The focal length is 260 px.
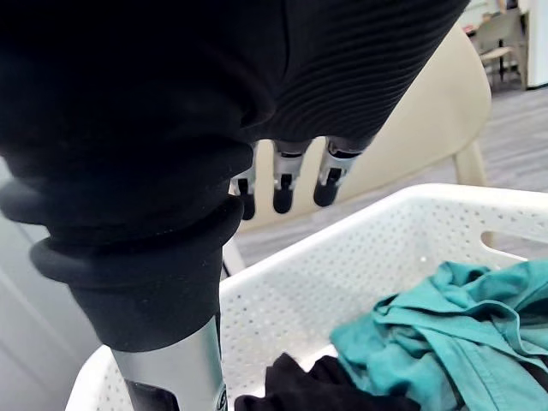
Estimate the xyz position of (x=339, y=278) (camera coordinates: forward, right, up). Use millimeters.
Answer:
(275, 76, -67)

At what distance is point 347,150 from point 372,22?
2.09 inches

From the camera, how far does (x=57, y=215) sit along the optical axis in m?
0.048

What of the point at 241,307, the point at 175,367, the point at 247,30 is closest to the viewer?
the point at 247,30

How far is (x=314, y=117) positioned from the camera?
0.249 ft

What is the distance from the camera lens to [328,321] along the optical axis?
275 mm

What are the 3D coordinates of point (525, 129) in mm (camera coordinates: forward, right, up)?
(1456, 1477, 496)

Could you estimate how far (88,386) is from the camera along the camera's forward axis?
0.637 ft

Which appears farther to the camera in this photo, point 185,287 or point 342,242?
point 342,242

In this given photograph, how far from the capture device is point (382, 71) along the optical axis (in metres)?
0.065

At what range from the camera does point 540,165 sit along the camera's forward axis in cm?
110.9

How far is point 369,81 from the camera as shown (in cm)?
6.7

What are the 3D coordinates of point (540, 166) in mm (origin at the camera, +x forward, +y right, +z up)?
(1103, 1188, 216)

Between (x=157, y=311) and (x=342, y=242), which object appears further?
(x=342, y=242)

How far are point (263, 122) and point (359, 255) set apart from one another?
0.244 meters

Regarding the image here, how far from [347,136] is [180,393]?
9.5 centimetres

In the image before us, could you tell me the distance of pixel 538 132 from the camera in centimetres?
138.0

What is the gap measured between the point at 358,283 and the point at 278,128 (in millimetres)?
246

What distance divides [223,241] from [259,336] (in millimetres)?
220

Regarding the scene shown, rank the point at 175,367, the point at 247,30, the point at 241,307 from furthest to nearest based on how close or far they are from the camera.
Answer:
the point at 241,307, the point at 175,367, the point at 247,30

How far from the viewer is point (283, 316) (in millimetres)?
260

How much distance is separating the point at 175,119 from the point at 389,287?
1.007ft

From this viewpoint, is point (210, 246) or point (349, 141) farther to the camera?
point (349, 141)
